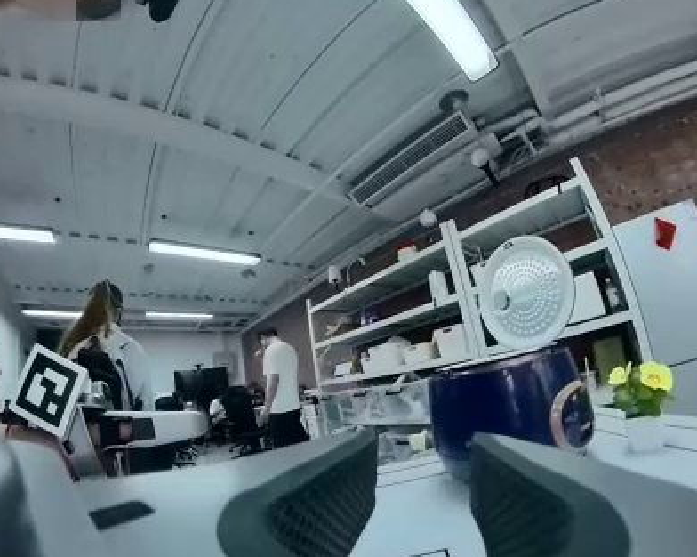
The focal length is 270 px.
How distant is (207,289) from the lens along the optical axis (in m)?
4.660

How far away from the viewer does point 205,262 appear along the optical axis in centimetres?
379.6

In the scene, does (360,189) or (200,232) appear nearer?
(360,189)

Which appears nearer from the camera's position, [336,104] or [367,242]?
[336,104]

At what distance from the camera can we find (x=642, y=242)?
0.871 m

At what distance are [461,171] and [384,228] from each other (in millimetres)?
1166

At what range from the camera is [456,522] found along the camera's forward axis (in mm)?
263

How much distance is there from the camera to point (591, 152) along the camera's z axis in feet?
5.045

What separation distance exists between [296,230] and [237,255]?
79.4 centimetres

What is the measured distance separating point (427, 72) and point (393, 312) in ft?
7.410

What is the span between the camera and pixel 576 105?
1.585 meters

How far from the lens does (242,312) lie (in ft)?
17.168

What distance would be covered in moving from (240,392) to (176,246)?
231.3 cm

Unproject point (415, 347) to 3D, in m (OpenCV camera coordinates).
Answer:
(0.511, 0.547, 2.009)

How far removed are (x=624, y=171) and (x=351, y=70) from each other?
7.108 feet

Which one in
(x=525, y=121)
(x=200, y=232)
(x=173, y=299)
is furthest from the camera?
(x=173, y=299)

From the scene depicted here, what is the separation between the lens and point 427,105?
184.5 centimetres

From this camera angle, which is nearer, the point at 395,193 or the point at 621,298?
the point at 621,298

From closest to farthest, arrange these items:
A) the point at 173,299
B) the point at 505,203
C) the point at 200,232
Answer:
the point at 505,203 → the point at 200,232 → the point at 173,299

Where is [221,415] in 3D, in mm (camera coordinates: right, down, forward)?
(-2535, 2508, 4747)

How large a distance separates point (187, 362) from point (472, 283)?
5.777 meters

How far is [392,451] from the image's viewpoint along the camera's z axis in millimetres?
1935

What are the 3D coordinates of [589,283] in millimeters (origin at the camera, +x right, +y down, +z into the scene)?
(1282, 2, 1073)
